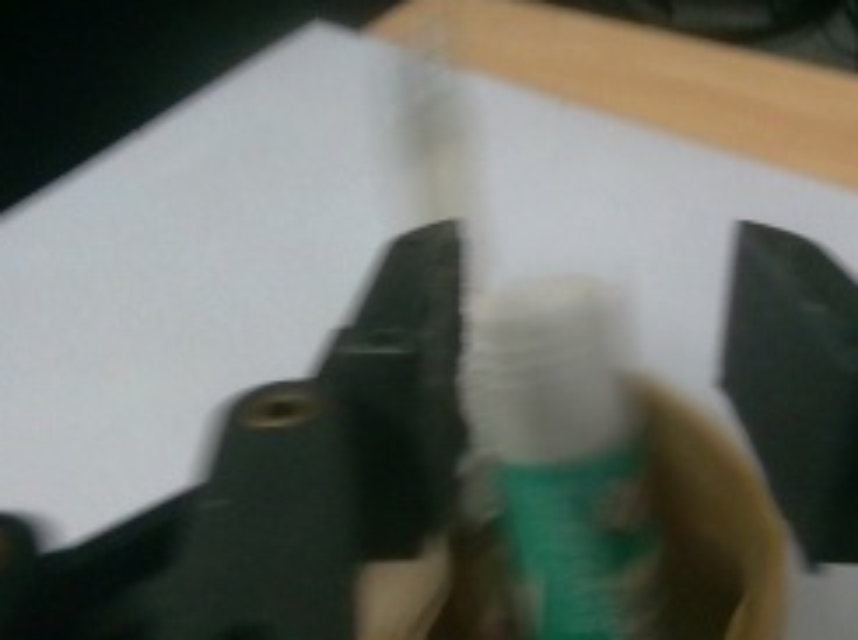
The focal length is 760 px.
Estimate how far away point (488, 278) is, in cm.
27.7
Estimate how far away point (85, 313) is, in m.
0.307
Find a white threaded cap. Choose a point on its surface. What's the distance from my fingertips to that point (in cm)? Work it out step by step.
Where the fingertips would meet: pixel (581, 288), depth ≈ 11.2 cm
White threaded cap: pixel (551, 410), depth ≈ 12.4 cm
Forward = object depth - fingertip depth = 12.4 - 11.2 = 1.2 cm
Right of the fingertips ≈ -0.4 cm
Down from the fingertips ≈ 2.1 cm
Straight-line distance = √(forward² + right² + down²) = √(1.2² + (-0.4)² + 2.1²) = 2.5 cm
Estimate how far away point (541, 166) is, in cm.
31.9
